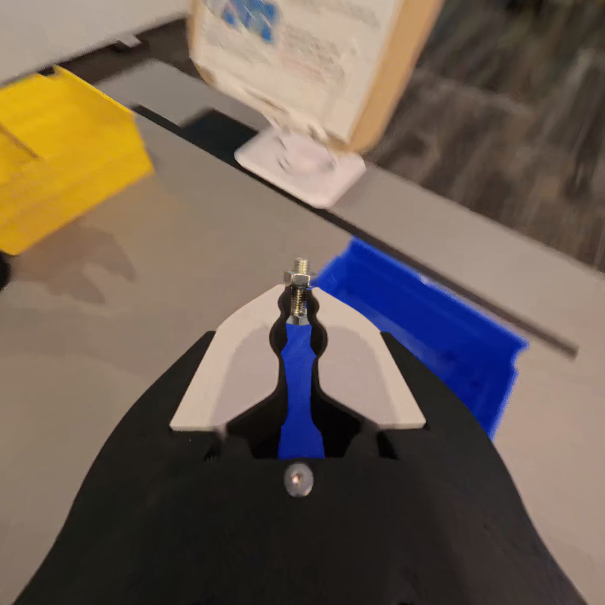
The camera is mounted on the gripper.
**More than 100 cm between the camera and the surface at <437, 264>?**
no

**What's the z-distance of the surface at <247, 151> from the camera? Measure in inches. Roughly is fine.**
Estimated at 20 in.

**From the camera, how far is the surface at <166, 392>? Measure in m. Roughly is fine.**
Estimated at 0.07 m.

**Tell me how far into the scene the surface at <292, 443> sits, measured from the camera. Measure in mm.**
The surface at <292, 443> sits about 299 mm away.

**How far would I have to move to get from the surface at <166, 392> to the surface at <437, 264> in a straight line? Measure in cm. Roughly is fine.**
44 cm or so.

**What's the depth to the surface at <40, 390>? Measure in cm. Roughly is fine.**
Approximately 32 cm.

